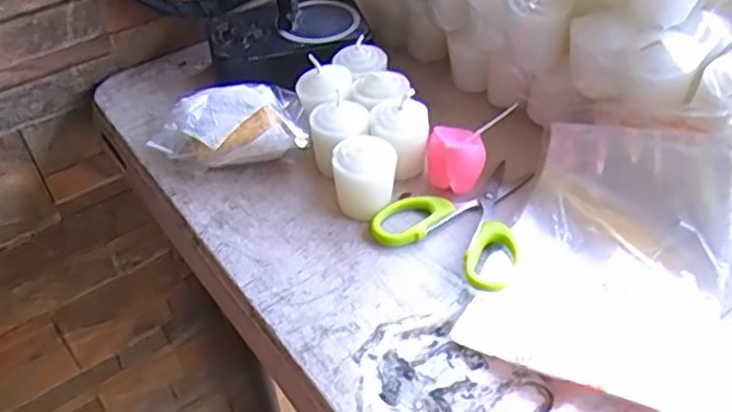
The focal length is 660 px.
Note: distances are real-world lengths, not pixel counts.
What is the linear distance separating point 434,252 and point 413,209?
35 millimetres

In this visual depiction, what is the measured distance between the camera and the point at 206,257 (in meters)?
0.405

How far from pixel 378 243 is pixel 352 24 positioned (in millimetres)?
194

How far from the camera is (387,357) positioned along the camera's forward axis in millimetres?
344

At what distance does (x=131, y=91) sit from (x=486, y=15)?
28.0cm

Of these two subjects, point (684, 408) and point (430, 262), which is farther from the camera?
point (430, 262)

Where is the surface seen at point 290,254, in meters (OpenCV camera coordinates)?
(-0.045, 0.029, 0.393)

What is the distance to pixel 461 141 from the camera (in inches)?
16.07

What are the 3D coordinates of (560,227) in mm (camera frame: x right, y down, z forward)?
(114, 13, 392)

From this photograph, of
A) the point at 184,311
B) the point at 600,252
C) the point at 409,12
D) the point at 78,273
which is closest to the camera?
the point at 600,252

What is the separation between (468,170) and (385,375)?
5.55 inches

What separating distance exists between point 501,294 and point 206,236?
18.0 cm

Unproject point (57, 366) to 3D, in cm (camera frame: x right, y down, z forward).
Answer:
(-32.8, 17.0, 70.8)

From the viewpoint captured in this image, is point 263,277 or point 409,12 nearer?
point 263,277

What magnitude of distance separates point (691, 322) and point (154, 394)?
67.2cm

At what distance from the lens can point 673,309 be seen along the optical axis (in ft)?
1.143

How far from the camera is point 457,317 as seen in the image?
0.358 metres

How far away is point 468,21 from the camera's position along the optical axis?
45.8 cm

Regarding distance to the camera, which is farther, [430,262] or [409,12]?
[409,12]

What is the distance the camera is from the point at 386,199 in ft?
1.329

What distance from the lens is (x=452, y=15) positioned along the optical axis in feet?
1.540

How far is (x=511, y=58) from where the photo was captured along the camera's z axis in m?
0.454

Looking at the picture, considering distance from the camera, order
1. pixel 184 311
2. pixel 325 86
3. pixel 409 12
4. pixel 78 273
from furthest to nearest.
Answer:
pixel 184 311
pixel 78 273
pixel 409 12
pixel 325 86
